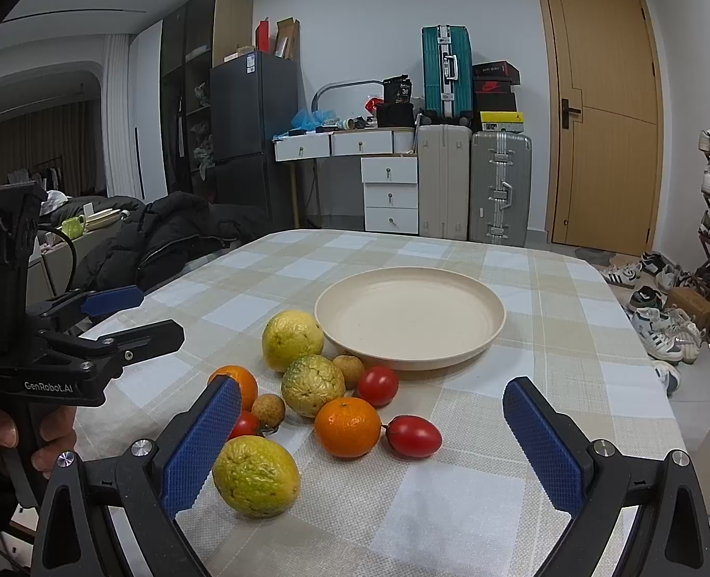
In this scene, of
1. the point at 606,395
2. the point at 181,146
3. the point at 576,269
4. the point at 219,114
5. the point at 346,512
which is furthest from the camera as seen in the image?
the point at 181,146

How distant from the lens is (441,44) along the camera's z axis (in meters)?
1.380

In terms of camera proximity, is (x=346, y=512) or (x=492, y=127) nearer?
(x=346, y=512)

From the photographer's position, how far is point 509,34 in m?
1.477

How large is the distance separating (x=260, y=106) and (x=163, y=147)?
1338mm

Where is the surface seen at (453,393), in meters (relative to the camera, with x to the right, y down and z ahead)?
(0.078, 0.085, 0.237)

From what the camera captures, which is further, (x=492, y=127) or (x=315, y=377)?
(x=492, y=127)

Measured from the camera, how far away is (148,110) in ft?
7.676

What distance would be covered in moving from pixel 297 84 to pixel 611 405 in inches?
107.60

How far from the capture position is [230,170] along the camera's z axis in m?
2.212

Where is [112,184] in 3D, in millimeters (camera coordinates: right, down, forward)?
(-2674, -1141, 2593)

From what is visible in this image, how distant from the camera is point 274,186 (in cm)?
217.2

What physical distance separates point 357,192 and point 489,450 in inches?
92.37

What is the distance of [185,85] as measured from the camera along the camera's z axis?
209.0 cm

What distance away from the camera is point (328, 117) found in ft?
7.105

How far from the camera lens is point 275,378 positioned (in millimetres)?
270

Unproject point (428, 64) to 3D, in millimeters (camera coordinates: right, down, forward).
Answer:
(403, -1302, 1467)

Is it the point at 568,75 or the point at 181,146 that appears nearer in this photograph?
the point at 568,75

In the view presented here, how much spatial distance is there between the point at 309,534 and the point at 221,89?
2.650 m

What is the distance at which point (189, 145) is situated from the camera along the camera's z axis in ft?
7.794

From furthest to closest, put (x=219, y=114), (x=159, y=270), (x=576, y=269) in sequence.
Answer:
(x=219, y=114) > (x=159, y=270) > (x=576, y=269)

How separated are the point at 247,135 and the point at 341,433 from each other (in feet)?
7.660

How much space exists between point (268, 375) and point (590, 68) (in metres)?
2.565
